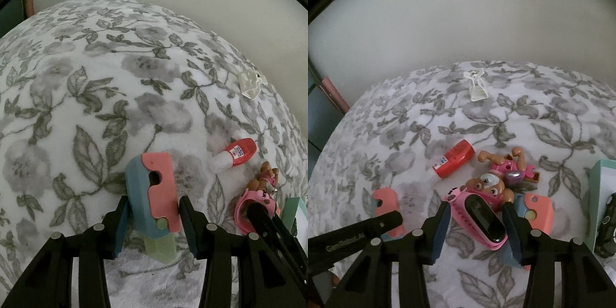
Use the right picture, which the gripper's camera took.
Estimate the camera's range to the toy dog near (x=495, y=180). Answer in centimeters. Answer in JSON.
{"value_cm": 12.8}
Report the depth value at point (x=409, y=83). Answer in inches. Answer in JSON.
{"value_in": 15.9}
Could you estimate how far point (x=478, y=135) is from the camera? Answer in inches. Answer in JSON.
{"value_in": 7.8}
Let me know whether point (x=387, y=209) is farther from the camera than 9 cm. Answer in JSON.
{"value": true}
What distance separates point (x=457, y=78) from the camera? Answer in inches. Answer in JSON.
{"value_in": 12.4}
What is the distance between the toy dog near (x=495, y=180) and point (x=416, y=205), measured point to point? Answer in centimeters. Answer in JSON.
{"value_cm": 10.7}
